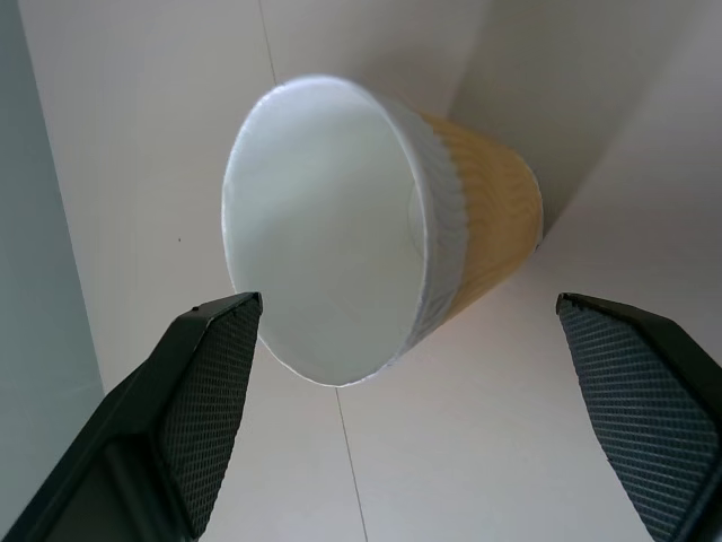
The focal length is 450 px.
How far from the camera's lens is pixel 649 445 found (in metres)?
0.07

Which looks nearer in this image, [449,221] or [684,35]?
[449,221]

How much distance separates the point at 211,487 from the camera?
7.4 cm

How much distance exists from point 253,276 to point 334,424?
0.529 feet

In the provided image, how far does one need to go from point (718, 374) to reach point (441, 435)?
160mm

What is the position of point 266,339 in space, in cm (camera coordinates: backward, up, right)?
(-11.8, -1.7, -2.5)

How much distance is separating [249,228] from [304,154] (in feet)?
0.09

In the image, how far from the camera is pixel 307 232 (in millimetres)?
142

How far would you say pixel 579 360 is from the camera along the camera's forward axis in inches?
3.82

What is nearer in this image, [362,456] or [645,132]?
[645,132]

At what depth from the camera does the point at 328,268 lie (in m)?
0.14

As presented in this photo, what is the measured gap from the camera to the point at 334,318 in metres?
0.13

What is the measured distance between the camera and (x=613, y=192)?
0.15m

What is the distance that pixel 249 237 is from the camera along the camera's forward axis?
13.1 centimetres

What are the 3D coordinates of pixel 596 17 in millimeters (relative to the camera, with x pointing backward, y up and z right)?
(-140, 82, 75)

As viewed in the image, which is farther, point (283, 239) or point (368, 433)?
point (368, 433)
